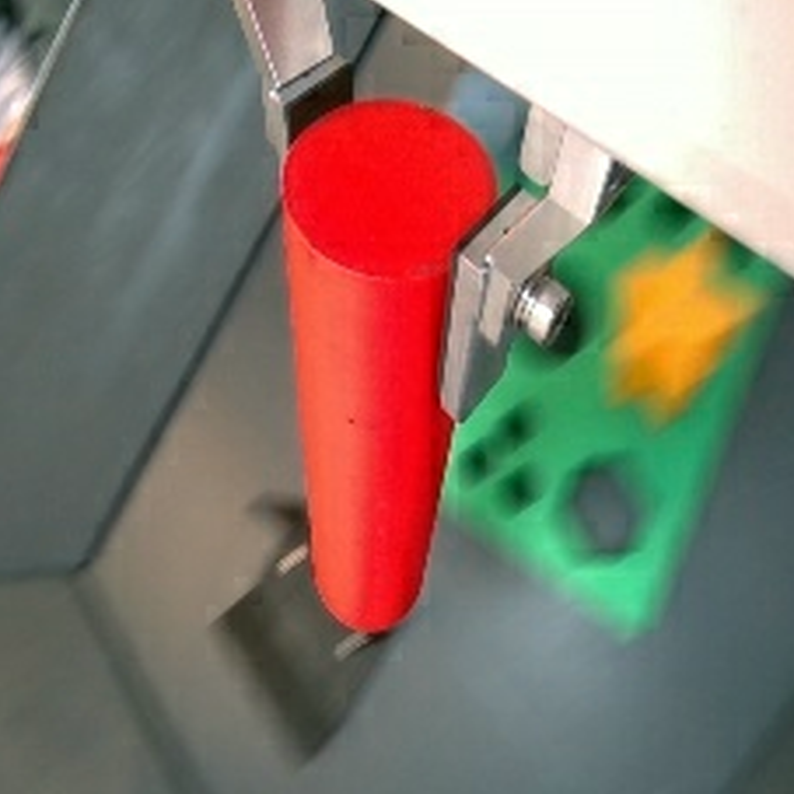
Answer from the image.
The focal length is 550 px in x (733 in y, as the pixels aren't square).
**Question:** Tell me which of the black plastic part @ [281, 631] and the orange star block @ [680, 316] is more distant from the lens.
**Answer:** It would be the black plastic part.

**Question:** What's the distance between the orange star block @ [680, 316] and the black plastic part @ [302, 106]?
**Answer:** Estimated: 7.8 inches.

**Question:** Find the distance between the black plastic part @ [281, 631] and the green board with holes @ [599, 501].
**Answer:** It comes to 10.7 inches.

